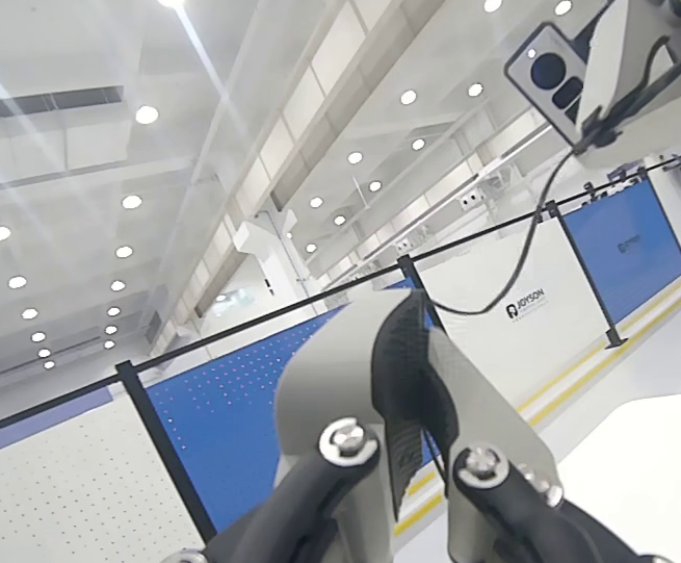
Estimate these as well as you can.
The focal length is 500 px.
Q1. In this picture, how far from the camera is point (311, 75)?
A1. 5.76 m, roughly.

Q2. What is the depth value of point (111, 410)?
A2. I'd say 1.93 m.

Q3. Can you tell how far point (597, 231) is from the camera?
A3. Somewhere near 3.77 m.

Q4. Need depth of point (102, 488) from the camera.
A4. Looks like 1.85 m.

Q5. Depth estimate for point (486, 106), please.
A5. Estimated at 6.86 m.

Q6. In this image, which is closer: point (442, 267) or point (340, 260)?
A6. It looks like point (442, 267) is nearer.

Q7. I want to know how far point (111, 410) is from point (340, 260).
A7. Looks like 6.08 m.

